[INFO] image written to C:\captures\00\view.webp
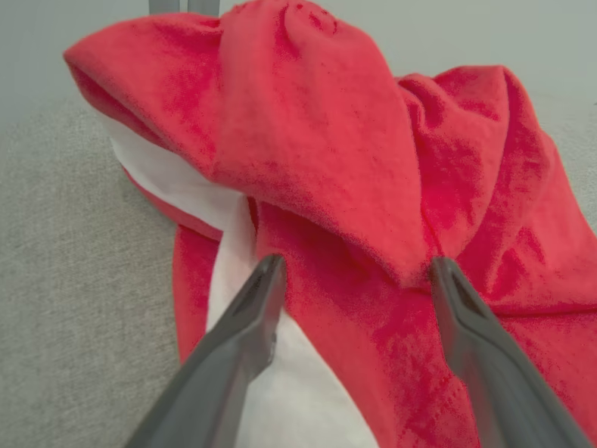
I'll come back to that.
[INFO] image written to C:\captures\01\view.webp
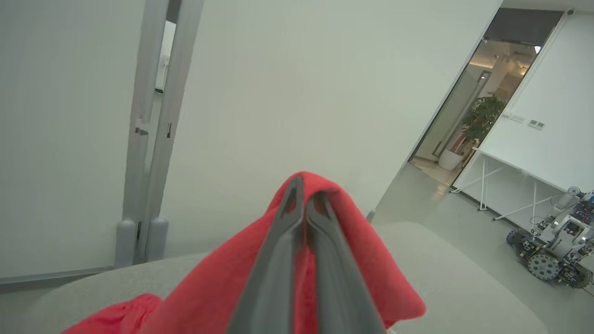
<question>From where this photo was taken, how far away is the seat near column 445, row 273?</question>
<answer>about 62.3 centimetres</answer>
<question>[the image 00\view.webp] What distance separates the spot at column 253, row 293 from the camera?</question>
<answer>about 9.4 centimetres</answer>
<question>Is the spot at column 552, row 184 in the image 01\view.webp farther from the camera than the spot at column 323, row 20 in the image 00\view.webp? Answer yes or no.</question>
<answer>yes</answer>
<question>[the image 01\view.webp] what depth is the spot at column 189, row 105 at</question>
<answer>about 51.2 centimetres</answer>
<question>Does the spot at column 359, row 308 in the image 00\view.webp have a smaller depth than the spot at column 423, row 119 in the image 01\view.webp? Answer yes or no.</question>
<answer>yes</answer>
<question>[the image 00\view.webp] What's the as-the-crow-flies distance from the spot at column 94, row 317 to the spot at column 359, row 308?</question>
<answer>about 10.4 centimetres</answer>
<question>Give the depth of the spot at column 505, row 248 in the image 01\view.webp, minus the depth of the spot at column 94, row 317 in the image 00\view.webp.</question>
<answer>204.9 centimetres</answer>
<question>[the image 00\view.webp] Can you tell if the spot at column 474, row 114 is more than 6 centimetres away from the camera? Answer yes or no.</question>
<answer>yes</answer>
